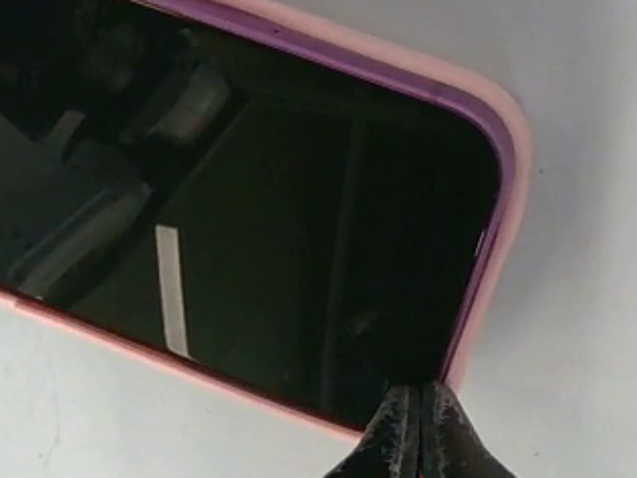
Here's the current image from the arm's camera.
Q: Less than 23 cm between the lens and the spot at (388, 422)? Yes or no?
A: yes
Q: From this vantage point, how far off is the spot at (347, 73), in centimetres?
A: about 13.5 cm
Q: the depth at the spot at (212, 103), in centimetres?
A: about 14.6 cm
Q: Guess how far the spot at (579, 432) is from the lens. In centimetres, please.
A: about 15.5 cm
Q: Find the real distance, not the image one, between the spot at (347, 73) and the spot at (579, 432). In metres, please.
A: about 0.085 m
